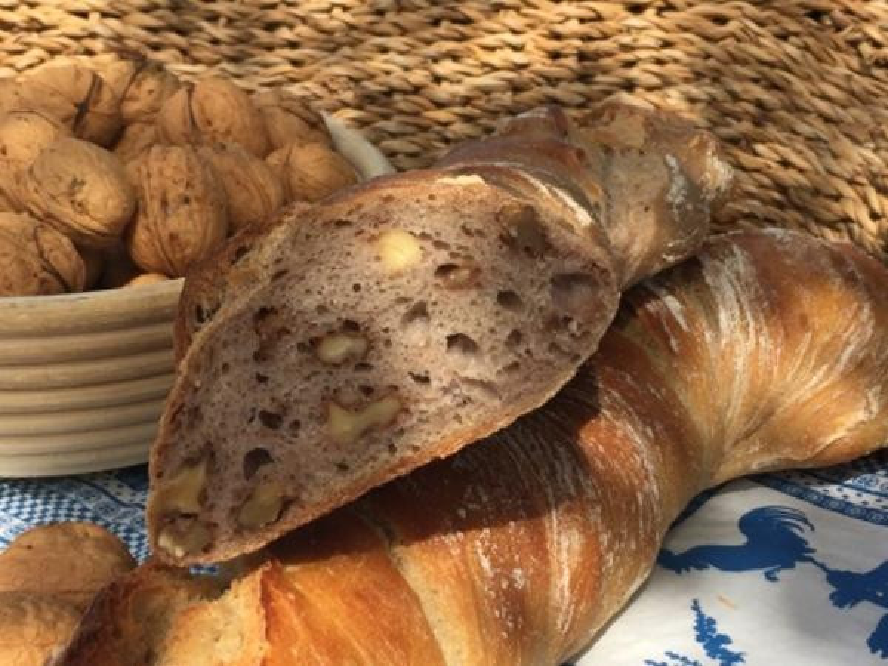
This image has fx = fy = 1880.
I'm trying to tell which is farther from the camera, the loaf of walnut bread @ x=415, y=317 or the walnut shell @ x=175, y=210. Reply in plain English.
Of the loaf of walnut bread @ x=415, y=317 and the walnut shell @ x=175, y=210, the more distant from the viewpoint is the walnut shell.

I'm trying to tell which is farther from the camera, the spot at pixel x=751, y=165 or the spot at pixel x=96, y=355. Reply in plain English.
Of the spot at pixel x=751, y=165 and the spot at pixel x=96, y=355, the more distant from the viewpoint is the spot at pixel x=751, y=165.

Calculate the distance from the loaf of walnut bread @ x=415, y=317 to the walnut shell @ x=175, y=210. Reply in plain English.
The estimated distance from the walnut shell @ x=175, y=210 to the loaf of walnut bread @ x=415, y=317 is 146 millimeters.

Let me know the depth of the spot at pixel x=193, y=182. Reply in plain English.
From the look of it, the spot at pixel x=193, y=182 is 587 millimeters from the camera.

